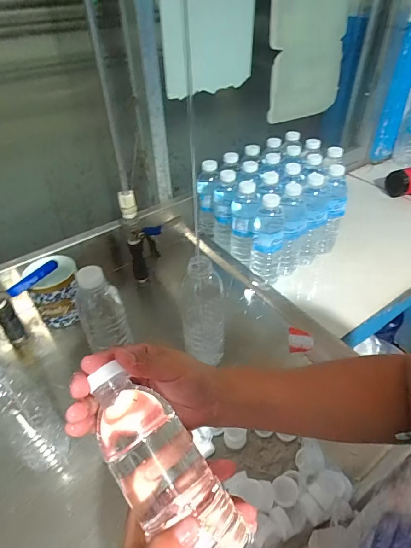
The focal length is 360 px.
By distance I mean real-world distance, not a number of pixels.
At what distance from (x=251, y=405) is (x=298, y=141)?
2.287 feet

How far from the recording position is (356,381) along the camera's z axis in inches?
13.54

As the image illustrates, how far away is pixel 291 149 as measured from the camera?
815mm

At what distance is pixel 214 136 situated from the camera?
2.597ft

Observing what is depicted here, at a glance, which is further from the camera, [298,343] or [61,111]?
[61,111]

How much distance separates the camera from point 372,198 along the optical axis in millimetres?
1018

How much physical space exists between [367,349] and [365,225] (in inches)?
14.21

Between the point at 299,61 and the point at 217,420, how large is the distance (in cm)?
74.8

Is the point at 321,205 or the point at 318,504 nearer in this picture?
the point at 318,504

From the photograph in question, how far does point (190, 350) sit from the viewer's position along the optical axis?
0.54m

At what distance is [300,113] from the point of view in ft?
2.90

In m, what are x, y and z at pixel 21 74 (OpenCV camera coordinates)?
(-0.378, -0.410, 0.734)

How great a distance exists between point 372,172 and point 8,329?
1118mm

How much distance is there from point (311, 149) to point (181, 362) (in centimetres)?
67.3

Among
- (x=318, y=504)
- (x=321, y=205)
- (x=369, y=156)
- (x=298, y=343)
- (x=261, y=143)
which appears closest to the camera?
(x=318, y=504)

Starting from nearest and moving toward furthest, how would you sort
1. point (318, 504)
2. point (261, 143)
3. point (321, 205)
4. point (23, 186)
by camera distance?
1. point (318, 504)
2. point (23, 186)
3. point (321, 205)
4. point (261, 143)

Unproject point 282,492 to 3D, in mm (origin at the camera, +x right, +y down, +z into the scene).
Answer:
(93, 261, 430)

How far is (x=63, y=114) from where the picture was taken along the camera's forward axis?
79.8 centimetres

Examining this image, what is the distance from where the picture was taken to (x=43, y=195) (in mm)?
693

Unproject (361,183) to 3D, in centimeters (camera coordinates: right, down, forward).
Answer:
(44.6, -25.8, 102.3)

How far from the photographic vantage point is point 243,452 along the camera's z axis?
18.88 inches

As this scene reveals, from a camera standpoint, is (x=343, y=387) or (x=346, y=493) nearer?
(x=343, y=387)

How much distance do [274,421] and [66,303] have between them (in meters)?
0.42
